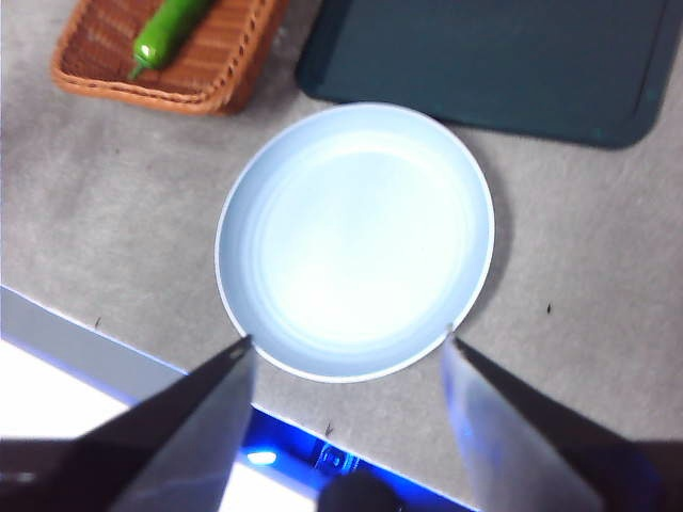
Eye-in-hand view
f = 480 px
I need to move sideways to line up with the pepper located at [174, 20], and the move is 15 cm left.
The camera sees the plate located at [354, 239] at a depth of 35 cm.
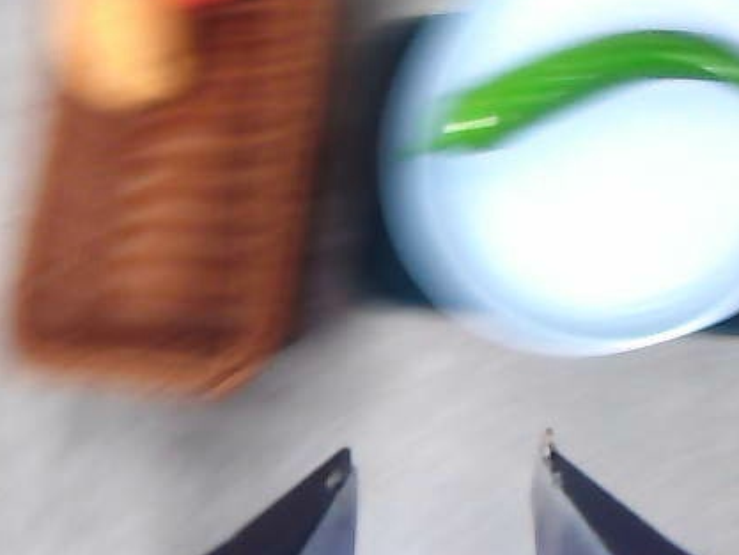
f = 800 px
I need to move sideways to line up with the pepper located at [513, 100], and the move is 3 cm right.
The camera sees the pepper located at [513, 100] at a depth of 37 cm.
